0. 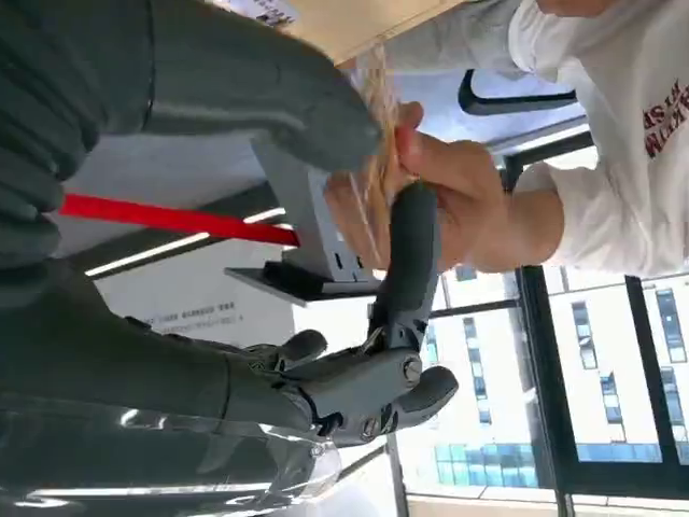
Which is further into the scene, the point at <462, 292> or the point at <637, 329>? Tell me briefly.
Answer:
The point at <462, 292>, I'd say.
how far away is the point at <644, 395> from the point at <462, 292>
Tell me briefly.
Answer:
Roughly 1.4 m in a straight line.
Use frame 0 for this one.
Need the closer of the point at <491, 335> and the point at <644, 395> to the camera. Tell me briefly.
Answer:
Should be the point at <644, 395>.
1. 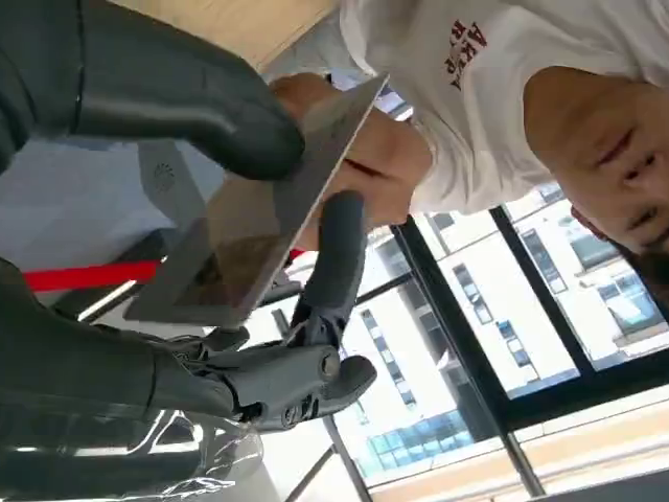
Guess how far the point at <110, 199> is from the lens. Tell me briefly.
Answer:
2.5 m, roughly.
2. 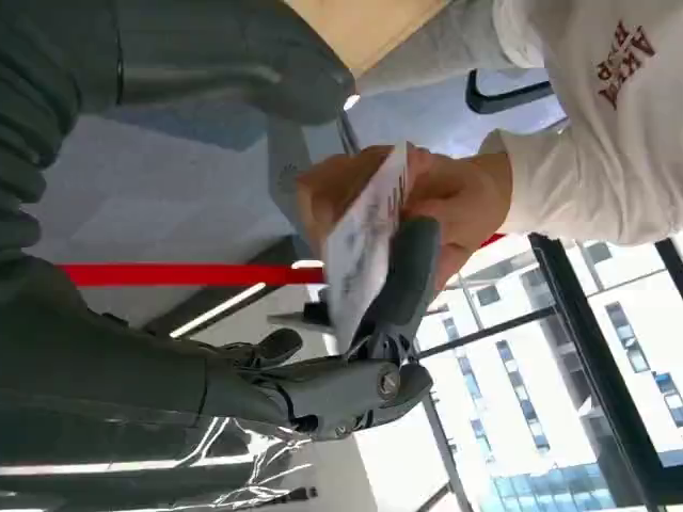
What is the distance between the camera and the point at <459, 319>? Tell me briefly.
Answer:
3.6 m.
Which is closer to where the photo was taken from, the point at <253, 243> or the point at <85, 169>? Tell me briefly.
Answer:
The point at <85, 169> is closer.
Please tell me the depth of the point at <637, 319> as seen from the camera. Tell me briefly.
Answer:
It's about 2.9 m away.
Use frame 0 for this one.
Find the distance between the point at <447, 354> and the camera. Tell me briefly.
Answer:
It's about 3.5 m away.
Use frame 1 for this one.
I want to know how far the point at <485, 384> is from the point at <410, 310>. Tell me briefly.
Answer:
About 0.7 m apart.
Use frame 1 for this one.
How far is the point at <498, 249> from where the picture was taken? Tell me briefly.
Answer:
3.4 m, roughly.
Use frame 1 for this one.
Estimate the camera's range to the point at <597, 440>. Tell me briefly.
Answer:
The camera is 3.1 m from the point at <597, 440>.
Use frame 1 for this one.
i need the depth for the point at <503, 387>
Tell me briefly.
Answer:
Estimated at 3.3 m.
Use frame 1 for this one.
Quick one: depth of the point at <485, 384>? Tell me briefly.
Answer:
3.2 m from the camera.
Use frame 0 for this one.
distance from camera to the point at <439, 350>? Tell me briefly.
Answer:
About 3.6 m.
